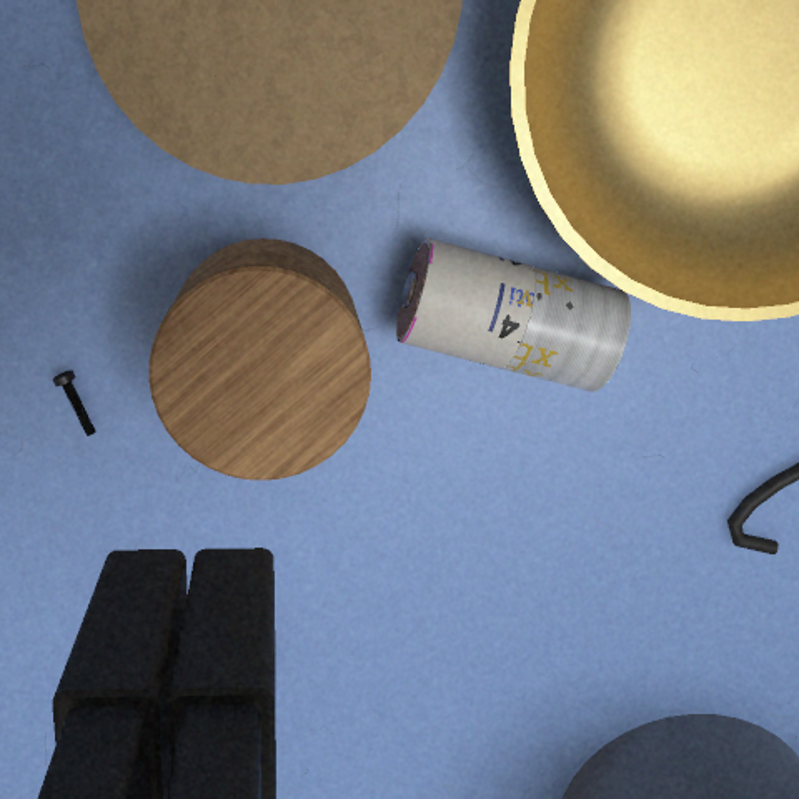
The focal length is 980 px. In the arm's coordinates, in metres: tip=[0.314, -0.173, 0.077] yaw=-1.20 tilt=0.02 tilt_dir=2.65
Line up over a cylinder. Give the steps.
Cylinder: at (260, 362)
Where the gripper would land: (232, 401)
Offset right in the image ~ 0.007 m
Offset up in the image ~ 0.009 m
Image right, in the arm's axes = (cos(yaw), sin(yaw)) = (cos(-1.20), sin(-1.20)) = (0.362, -0.932)
Image up, in the arm's axes = (-sin(yaw), cos(yaw)) = (0.932, 0.362)
Move = offset right * image right + offset up * image up = 0.007 * (0.362, -0.932) + 0.009 * (0.932, 0.362) = (0.011, -0.003) m
New position = tip + move = (0.314, -0.173) + (0.011, -0.003) = (0.325, -0.176) m
Distance to move = sqrt(0.011**2 + (-0.003)**2) = 0.011 m
Lined up to begin with (within 0.02 m)? 0.011 < 0.02, so yes
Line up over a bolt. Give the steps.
Bolt: at (75, 401)
Where the gripper would land: (232, 401)
Offset right in the image ~ -0.043 m
Offset up in the image ~ -0.012 m
Image right, in the arm's axes = (cos(yaw), sin(yaw)) = (cos(-1.20), sin(-1.20)) = (0.362, -0.932)
Image up, in the arm's axes = (-sin(yaw), cos(yaw)) = (0.932, 0.362)
Move = offset right * image right + offset up * image up = -0.043 * (0.362, -0.932) + (-0.012) * (0.932, 0.362) = (-0.027, 0.036) m
New position = tip + move = (0.314, -0.173) + (-0.027, 0.036) = (0.287, -0.137) m
Distance to move = sqrt((-0.027)**2 + 0.036**2) = 0.045 m
Lined up to begin with (within 0.02 m)? 0.045 >= 0.02, so no
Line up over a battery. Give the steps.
Battery: at (513, 317)
Where the gripper would land: (232, 401)
Offset right in the image ~ 0.065 m
Offset up in the image ~ 0.015 m
Image right, in the arm's axes = (cos(yaw), sin(yaw)) = (cos(-1.20), sin(-1.20)) = (0.362, -0.932)
Image up, in the arm's axes = (-sin(yaw), cos(yaw)) = (0.932, 0.362)
Move = offset right * image right + offset up * image up = 0.065 * (0.362, -0.932) + 0.015 * (0.932, 0.362) = (0.038, -0.055) m
New position = tip + move = (0.314, -0.173) + (0.038, -0.055) = (0.352, -0.228) m
Distance to move = sqrt(0.038**2 + (-0.055)**2) = 0.067 m
Lined up to begin with (within 0.02 m)? 0.067 >= 0.02, so no
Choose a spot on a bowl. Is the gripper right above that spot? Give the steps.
Bowl: at (678, 145)
Where the gripper would land: (232, 401)
Offset right in the image ~ 0.107 m
Offset up in the image ~ 0.051 m
Image right, in the arm's axes = (cos(yaw), sin(yaw)) = (cos(-1.20), sin(-1.20)) = (0.362, -0.932)
Image up, in the arm's axes = (-sin(yaw), cos(yaw)) = (0.932, 0.362)
Move = offset right * image right + offset up * image up = 0.107 * (0.362, -0.932) + 0.051 * (0.932, 0.362) = (0.086, -0.081) m
New position = tip + move = (0.314, -0.173) + (0.086, -0.081) = (0.400, -0.254) m
Distance to move = sqrt(0.086**2 + (-0.081)**2) = 0.118 m
Lined up (within 0.02 m)? 0.118 >= 0.02, so no
